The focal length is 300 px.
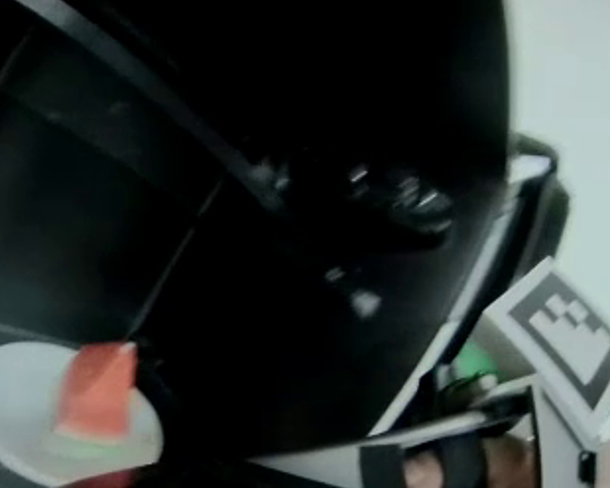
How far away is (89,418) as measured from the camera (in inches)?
5.58

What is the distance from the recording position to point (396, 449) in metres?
0.099

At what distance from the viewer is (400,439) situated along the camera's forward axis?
10.1 cm

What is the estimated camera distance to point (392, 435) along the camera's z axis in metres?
0.103

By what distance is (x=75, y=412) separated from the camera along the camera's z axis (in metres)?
0.136
